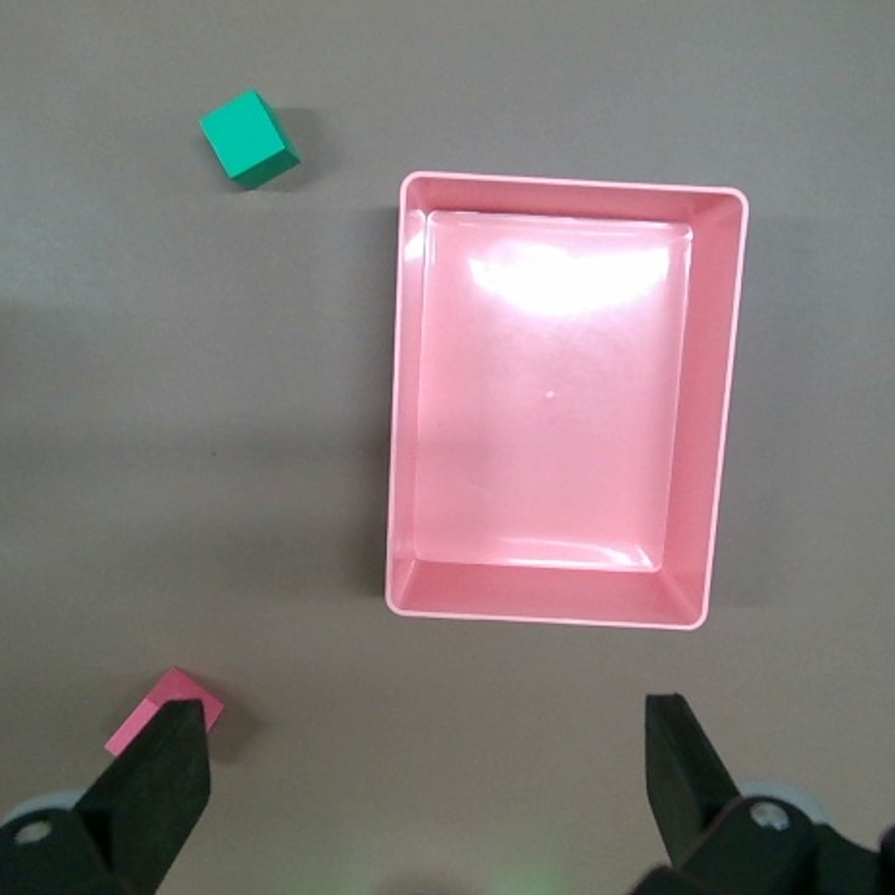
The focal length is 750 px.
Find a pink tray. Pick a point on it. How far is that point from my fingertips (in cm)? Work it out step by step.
Where the fingertips would meet: at (427, 707), depth ≈ 16.4 cm
Pink tray: at (703, 395), depth ≈ 57.6 cm
Forward = object depth - fingertip depth = 57.6 - 16.4 = 41.2 cm
Right of the fingertips ≈ 18.7 cm
Down from the fingertips ≈ -9.1 cm
Total distance = √(forward² + right² + down²) = √(41.2² + 18.7² + (-9.1)²) = 46.2 cm
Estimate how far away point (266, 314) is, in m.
0.62
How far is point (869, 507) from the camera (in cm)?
63.9
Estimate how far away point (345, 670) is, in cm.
67.1
